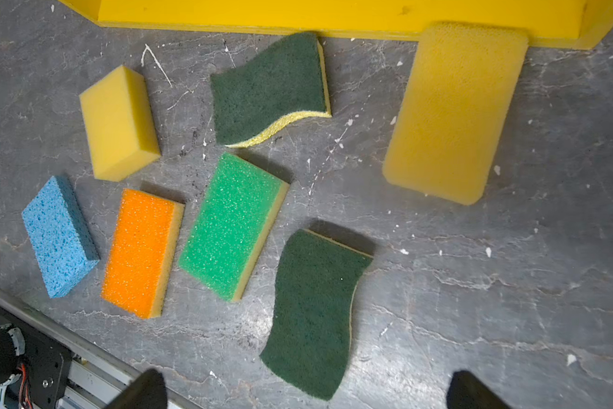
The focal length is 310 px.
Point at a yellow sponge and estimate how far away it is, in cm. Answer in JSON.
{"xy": [468, 59], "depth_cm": 21.9}
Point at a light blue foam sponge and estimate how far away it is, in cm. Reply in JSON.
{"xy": [66, 252], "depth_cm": 37.0}
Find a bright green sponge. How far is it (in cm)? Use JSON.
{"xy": [245, 194], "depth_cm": 28.1}
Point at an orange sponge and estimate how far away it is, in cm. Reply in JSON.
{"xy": [149, 217], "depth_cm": 32.1}
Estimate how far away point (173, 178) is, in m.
0.339
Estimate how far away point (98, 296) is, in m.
0.368
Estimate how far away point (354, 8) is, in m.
0.267
